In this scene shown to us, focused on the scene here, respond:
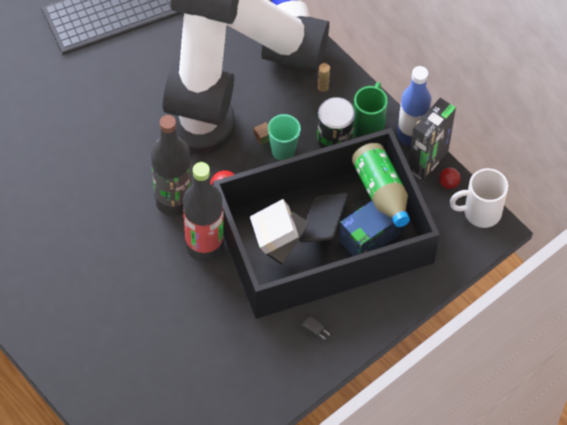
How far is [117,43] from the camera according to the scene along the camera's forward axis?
4.08 metres

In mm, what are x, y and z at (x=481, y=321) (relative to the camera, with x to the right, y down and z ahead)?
(346, 191, 3330)

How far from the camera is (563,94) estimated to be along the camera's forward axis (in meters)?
4.04

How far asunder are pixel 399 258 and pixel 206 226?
1.268 feet

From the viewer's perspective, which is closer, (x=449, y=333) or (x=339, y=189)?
(x=449, y=333)

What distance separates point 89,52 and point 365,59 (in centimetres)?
90.5

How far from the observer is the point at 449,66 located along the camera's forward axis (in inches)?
172.57

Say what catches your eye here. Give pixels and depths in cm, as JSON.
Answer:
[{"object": "bottle", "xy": [170, 168], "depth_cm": 370.9}, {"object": "cup", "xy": [283, 135], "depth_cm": 393.9}]

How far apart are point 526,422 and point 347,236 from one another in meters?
0.67

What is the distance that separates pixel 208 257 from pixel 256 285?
7.12 inches

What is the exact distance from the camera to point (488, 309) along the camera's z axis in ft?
10.85

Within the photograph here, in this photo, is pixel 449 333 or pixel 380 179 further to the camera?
pixel 380 179

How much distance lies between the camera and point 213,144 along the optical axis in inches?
154.28

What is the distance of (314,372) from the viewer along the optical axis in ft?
12.16

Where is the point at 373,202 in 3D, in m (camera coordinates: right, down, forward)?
(0.178, -0.020, 3.763)

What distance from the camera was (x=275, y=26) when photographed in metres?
3.85

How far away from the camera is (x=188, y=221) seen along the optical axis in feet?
12.15
